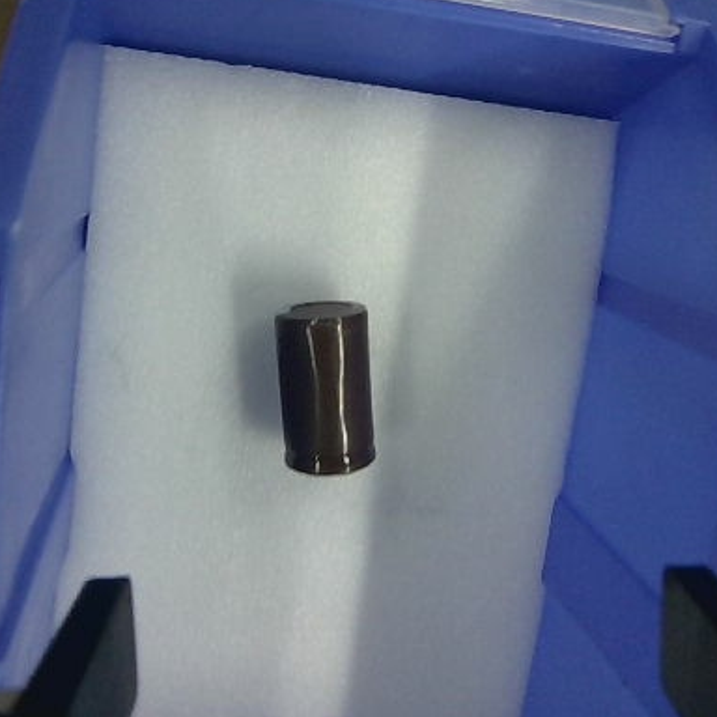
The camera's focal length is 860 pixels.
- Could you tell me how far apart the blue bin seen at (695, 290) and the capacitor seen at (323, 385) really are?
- Around 117 millimetres.
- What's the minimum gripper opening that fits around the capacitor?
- Around 29 millimetres.
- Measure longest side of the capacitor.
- Around 55 millimetres.
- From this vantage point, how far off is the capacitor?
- Around 274 millimetres.
